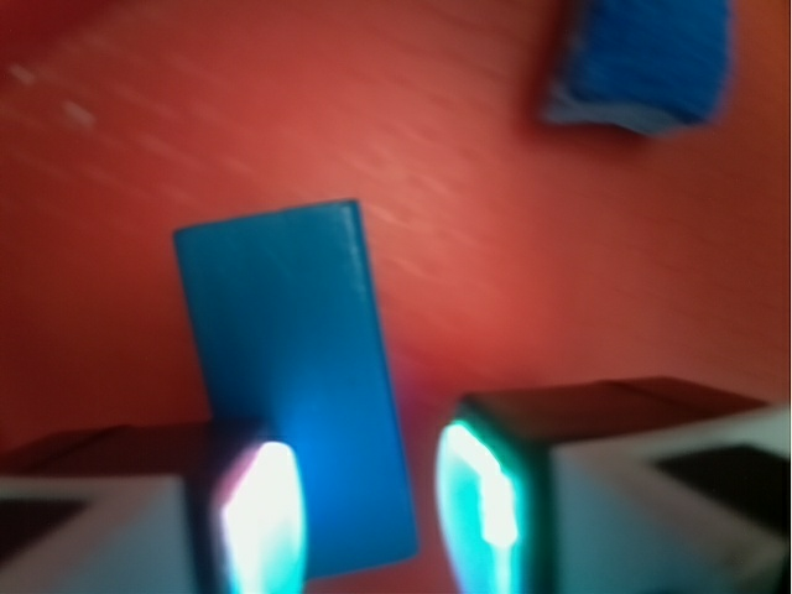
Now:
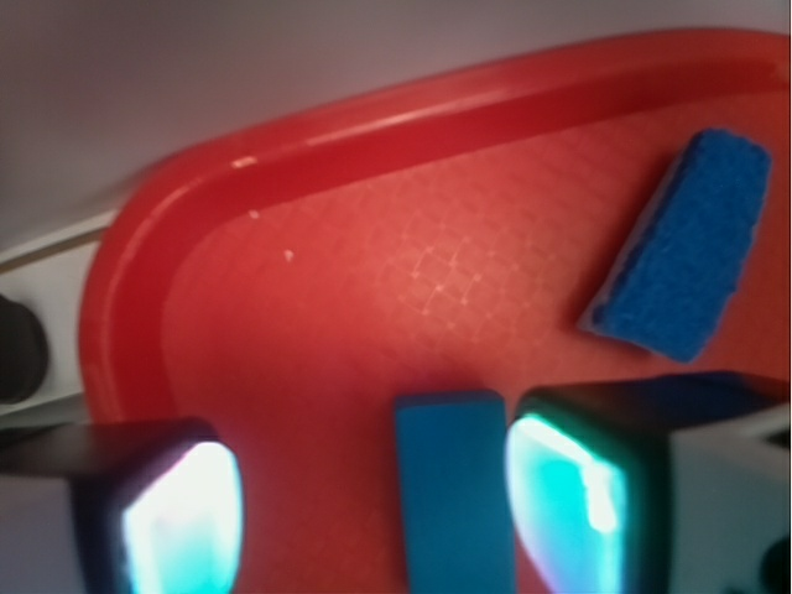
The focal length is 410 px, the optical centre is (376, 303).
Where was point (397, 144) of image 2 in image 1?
out of view
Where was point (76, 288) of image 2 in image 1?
out of view
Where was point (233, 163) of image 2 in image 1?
out of view
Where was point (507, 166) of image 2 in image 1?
out of view
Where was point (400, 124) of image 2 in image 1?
out of view
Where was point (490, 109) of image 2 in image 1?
out of view
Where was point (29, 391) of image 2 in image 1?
out of view
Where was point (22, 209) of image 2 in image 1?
out of view
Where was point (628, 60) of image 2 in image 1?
out of view
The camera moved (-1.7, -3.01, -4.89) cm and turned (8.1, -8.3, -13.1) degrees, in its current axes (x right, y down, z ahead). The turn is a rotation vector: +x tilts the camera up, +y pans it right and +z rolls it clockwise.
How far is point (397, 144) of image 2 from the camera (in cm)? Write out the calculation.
In image 1: out of view, so can't triangulate
Depth by eye ≈ 11.3 cm
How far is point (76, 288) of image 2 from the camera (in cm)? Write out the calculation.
In image 1: out of view, so can't triangulate
Depth by eye ≈ 12.0 cm
